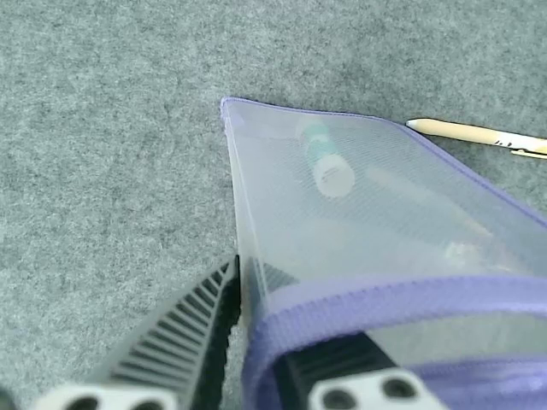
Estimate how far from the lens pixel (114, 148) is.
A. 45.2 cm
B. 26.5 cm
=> B.
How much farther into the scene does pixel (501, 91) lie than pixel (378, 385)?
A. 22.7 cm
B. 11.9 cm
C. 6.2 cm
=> A.
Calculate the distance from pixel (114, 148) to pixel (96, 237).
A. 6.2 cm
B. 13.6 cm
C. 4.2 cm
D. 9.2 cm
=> A.
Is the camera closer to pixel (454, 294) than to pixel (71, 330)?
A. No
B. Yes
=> B.
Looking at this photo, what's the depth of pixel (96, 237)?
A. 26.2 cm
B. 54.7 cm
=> A.
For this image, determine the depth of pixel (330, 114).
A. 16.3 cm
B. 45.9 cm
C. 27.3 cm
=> C.
